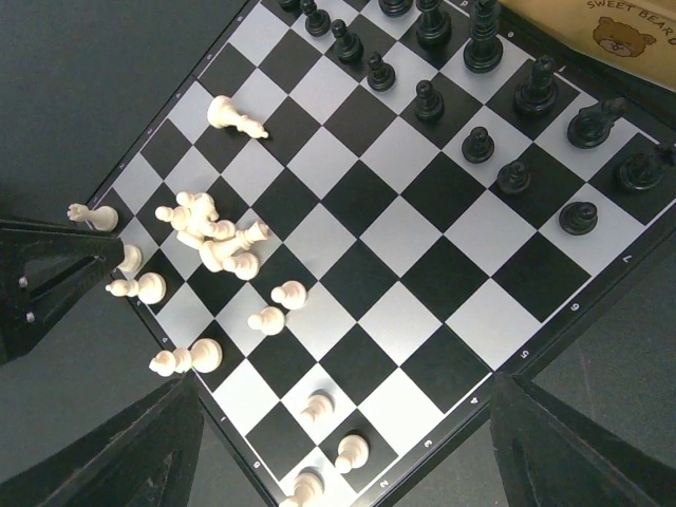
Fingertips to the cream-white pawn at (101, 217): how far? about 245mm
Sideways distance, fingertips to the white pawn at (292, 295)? 27mm left
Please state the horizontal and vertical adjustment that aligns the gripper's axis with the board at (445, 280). 52mm right, then 31mm down
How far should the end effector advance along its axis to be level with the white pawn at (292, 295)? about 120mm
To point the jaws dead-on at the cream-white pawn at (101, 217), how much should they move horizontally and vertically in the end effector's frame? 161mm left, then 25mm down
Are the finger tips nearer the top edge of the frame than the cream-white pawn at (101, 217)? no
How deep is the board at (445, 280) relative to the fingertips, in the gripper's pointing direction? about 112mm
